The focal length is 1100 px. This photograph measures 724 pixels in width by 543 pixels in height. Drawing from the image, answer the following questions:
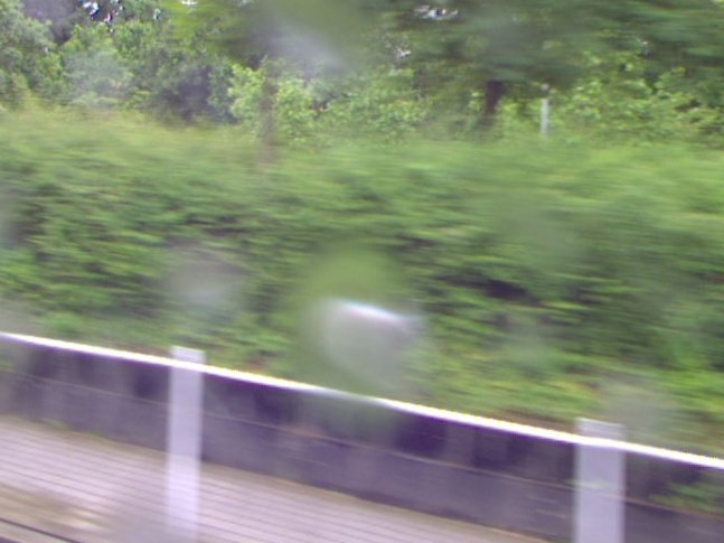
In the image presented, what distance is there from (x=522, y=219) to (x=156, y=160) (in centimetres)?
313

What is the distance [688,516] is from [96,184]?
4.98 metres

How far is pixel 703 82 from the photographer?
12881 mm

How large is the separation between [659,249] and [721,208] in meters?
0.85

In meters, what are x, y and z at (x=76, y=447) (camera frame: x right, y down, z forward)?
(-2.00, 1.18, 7.55)

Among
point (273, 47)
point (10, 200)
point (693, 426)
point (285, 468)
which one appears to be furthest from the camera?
point (273, 47)

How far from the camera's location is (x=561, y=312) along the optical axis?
746cm

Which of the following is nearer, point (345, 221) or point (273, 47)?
point (345, 221)

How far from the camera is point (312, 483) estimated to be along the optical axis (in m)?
7.25

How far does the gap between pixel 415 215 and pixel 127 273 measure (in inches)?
89.0

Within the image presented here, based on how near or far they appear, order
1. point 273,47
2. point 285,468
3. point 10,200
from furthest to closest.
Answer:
point 273,47
point 10,200
point 285,468

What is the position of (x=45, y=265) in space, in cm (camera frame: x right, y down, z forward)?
(-272, -4, 924)

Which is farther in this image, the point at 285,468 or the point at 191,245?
the point at 191,245

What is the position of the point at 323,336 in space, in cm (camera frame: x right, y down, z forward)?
(-28, 44, 780)

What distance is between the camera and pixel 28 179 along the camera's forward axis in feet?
30.0

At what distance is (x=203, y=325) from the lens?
817 centimetres

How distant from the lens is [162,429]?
776cm

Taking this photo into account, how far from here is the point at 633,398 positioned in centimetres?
708

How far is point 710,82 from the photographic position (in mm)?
11384

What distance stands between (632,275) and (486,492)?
5.29 feet

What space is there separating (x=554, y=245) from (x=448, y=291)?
2.53 feet

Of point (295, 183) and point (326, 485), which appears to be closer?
point (326, 485)

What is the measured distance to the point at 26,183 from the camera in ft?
29.8
